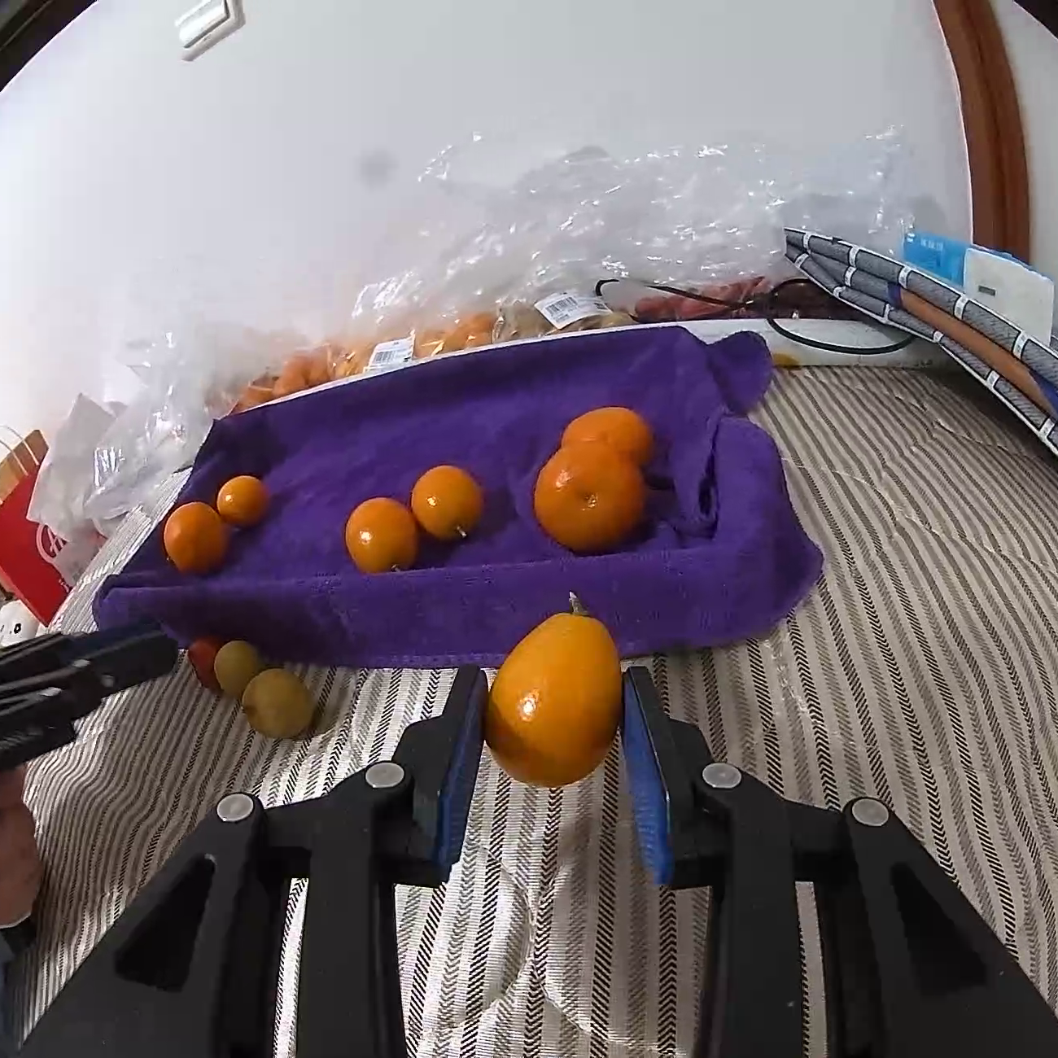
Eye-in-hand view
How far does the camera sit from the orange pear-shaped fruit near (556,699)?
10.1 cm
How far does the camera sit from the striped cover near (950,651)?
13.0 cm
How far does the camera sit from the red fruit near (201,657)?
18.0 cm
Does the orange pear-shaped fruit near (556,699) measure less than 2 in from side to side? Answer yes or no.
yes
